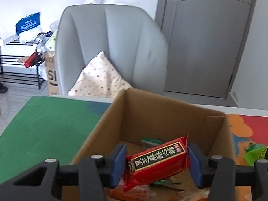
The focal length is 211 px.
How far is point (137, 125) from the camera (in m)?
0.31
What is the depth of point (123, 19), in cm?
79.5
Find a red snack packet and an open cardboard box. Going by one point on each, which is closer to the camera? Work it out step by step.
Red snack packet: at (156, 165), depth ≈ 13.0 cm
Open cardboard box: at (160, 112), depth ≈ 29.7 cm
Depths: 13.0 < 29.7
Closer: red snack packet
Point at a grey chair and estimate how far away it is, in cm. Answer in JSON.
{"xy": [112, 50], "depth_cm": 80.9}
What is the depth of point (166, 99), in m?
0.29
